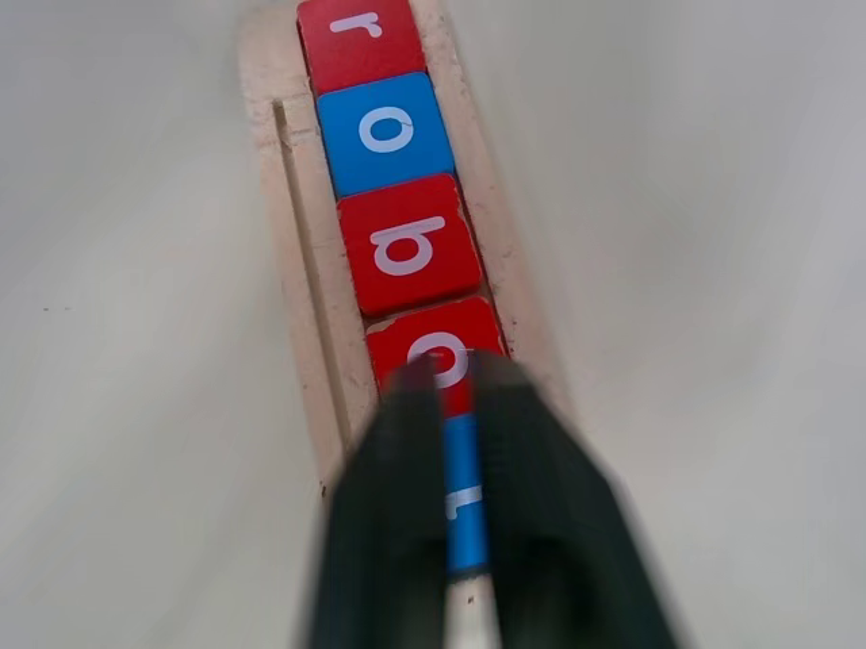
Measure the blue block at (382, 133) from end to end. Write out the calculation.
Actual size ≈ 3.0 cm
Opposite edges: (325, 146), (441, 120)
Size in the image = √((441 - 325)² + (146 - 120)²) = 119 px
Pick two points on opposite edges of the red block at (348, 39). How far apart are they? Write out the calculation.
Actual size ≈ 2.9 cm
Opposite edges: (306, 49), (414, 24)
Size in the image = √((414 - 306)² + (49 - 24)²) = 111 px
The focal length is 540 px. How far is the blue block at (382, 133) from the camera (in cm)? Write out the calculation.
Depth = focal length × actual size / size in the image = 540 × 3.0 / 119 = 13.6 cm
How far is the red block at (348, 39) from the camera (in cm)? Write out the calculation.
Depth = focal length × actual size / size in the image = 540 × 2.9 / 111 = 14.1 cm
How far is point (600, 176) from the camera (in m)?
0.16
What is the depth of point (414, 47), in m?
0.14
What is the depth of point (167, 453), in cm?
14.6
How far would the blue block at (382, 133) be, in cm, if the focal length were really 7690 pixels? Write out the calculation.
Depth = focal length × actual size / size in the image = 7690 × 3.0 / 119 = 193.9 cm
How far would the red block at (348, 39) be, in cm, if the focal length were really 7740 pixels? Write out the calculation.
Depth = focal length × actual size / size in the image = 7740 × 2.9 / 111 = 202.2 cm
